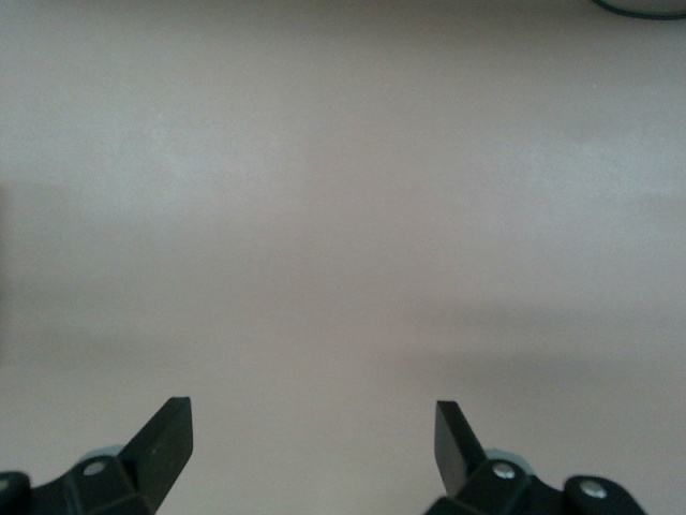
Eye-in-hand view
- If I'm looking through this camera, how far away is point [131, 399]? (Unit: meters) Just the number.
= 0.567
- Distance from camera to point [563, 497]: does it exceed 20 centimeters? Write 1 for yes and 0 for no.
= 0
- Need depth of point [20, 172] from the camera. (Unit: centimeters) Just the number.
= 53.7
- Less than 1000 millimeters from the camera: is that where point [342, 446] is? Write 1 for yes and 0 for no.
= 1
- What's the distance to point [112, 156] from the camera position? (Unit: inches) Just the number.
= 21.1
